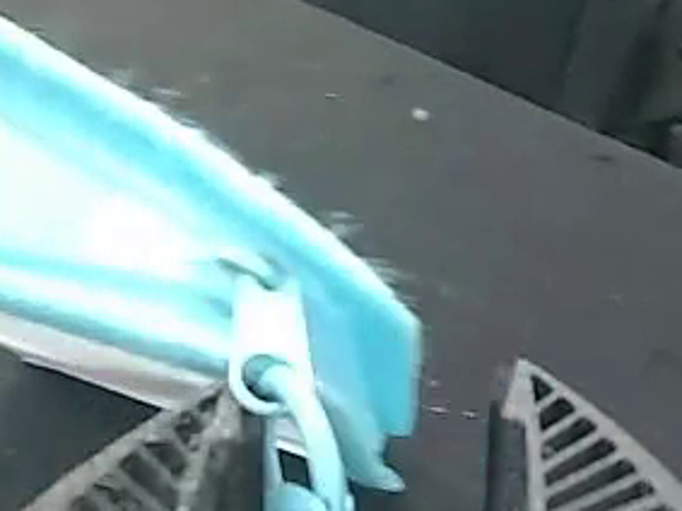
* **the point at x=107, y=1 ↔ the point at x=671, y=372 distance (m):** 0.30
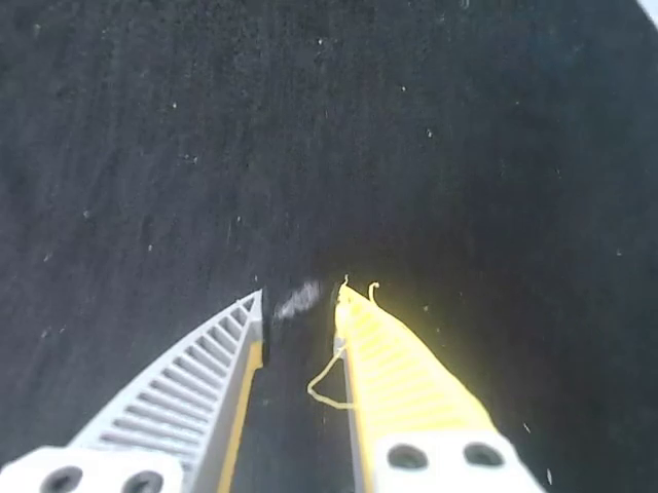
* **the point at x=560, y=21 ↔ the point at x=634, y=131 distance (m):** 0.05
